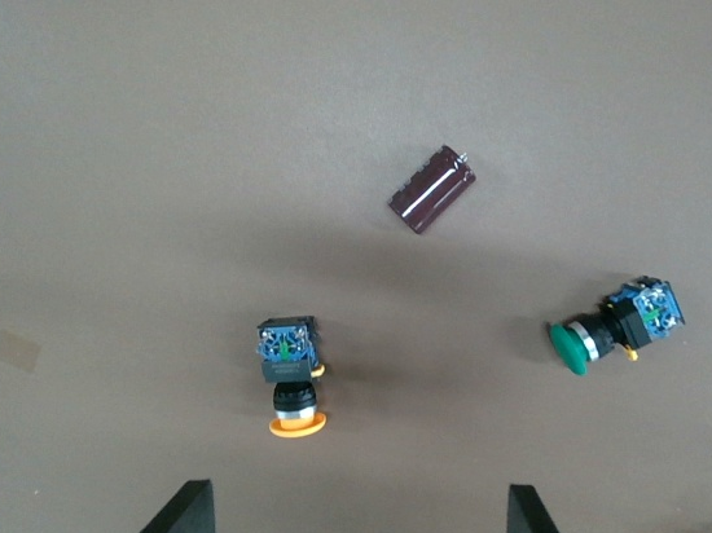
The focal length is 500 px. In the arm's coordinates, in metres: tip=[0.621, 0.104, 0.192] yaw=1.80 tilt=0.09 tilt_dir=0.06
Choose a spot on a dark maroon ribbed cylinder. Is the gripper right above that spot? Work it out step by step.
Dark maroon ribbed cylinder: at (444, 175)
Going straight down, the gripper lands at: (384, 340)
Error right in the image ≈ 0.040 m
Error up in the image ≈ 0.111 m
Image right, in the arm's axes = (cos(yaw), sin(yaw)) = (cos(1.80), sin(1.80)) = (-0.227, 0.974)
Image up, in the arm's axes = (-sin(yaw), cos(yaw)) = (-0.974, -0.227)
Move = error right * image right + error up * image up = 0.040 * (-0.227, 0.974) + 0.111 * (-0.974, -0.227) = (-0.117, 0.014) m
New position = tip + move = (0.621, 0.104) + (-0.117, 0.014) = (0.504, 0.118) m
Length of the move = sqrt((-0.117)^2 + 0.014^2) = 0.118 m
Lined up (within 0.02 m)? 0.118 >= 0.02, so no
